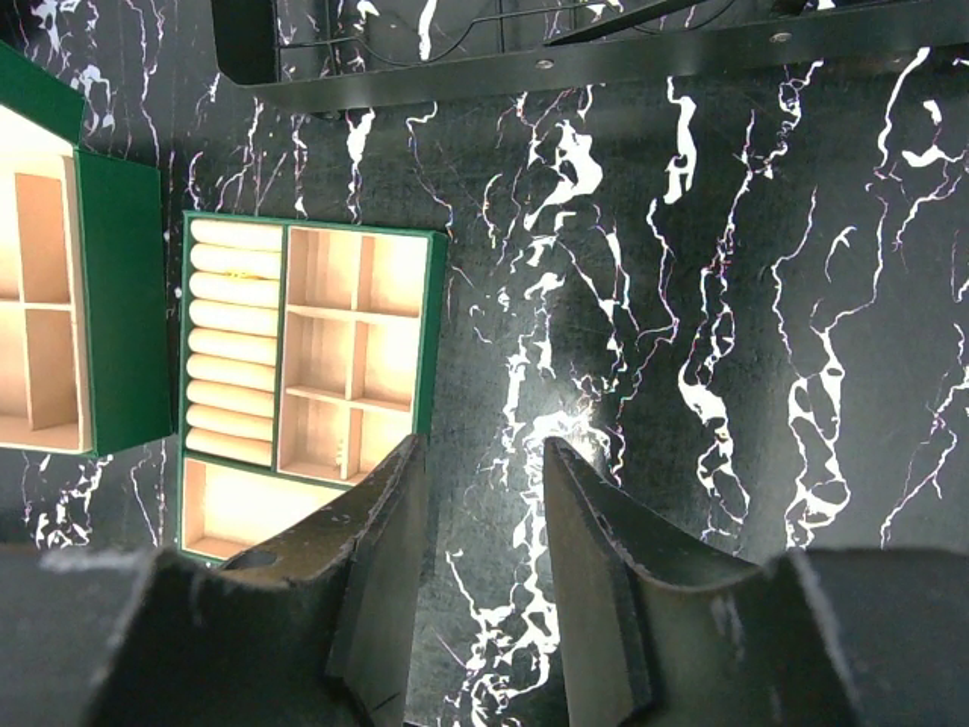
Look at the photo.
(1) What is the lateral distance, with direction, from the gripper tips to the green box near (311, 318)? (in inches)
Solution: 4.1 inches left
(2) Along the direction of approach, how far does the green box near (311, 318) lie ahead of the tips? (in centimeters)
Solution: around 16.7 centimeters
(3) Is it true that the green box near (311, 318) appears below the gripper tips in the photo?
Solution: no
